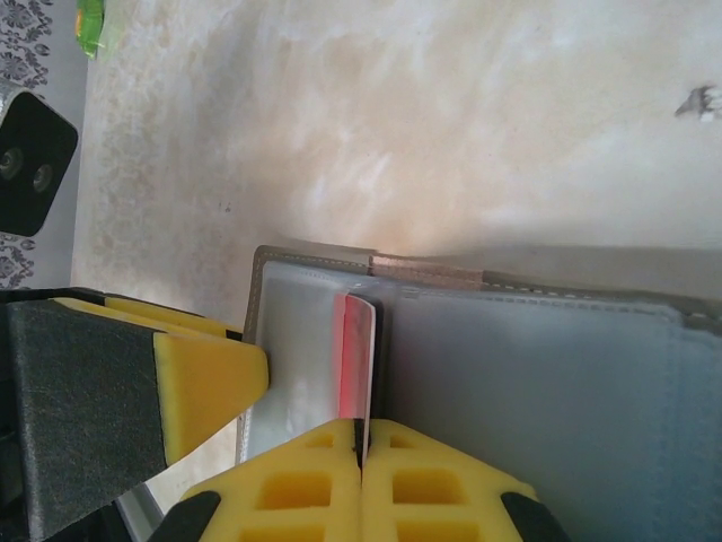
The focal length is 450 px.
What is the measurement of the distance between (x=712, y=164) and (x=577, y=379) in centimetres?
4.1

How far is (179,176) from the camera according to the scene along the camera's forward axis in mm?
257

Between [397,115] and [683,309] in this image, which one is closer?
[683,309]

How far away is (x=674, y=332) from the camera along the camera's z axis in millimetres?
70

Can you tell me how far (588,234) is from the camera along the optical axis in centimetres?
8.4

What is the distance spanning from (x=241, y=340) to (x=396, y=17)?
121 mm

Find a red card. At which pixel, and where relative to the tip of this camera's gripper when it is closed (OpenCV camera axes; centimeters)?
(358, 361), offset (-0.1, -1.3, 2.2)

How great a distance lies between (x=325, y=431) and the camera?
0.275 ft

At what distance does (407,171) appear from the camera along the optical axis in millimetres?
120

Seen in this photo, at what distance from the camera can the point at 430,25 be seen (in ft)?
0.38

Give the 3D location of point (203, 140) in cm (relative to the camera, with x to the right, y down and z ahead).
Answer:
(-8.3, -7.1, 23.2)

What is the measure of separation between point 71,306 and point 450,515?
11.2cm

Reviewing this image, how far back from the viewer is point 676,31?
0.07 meters

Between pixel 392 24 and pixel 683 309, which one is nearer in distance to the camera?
pixel 683 309

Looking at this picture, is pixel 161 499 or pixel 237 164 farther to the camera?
pixel 161 499

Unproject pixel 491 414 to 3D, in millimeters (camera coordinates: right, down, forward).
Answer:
(27, 29, 92)

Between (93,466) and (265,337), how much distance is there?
0.06 m

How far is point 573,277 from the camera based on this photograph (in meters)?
0.09
